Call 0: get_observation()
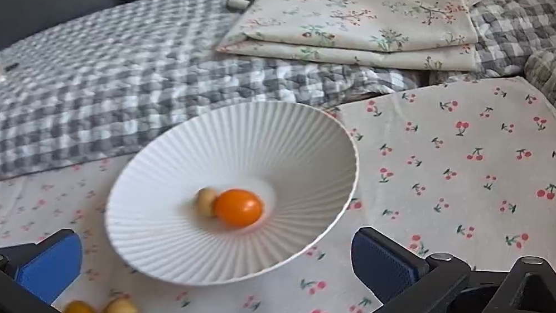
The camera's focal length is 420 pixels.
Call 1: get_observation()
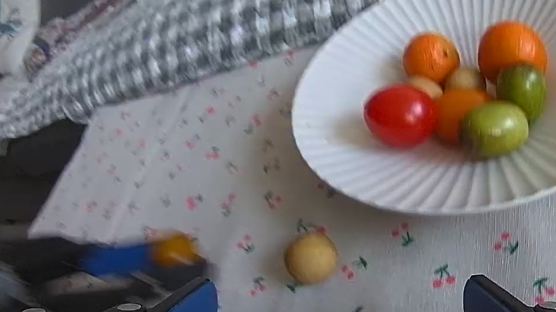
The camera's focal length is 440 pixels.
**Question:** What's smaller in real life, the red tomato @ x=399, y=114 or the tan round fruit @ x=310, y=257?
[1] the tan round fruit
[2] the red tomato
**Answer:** 1

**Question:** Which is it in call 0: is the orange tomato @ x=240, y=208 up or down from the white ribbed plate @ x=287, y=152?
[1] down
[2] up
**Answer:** 1

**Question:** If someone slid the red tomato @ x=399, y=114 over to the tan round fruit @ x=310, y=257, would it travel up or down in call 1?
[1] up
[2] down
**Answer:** 2

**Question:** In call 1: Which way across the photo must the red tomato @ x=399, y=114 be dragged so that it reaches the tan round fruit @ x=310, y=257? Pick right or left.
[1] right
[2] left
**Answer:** 2

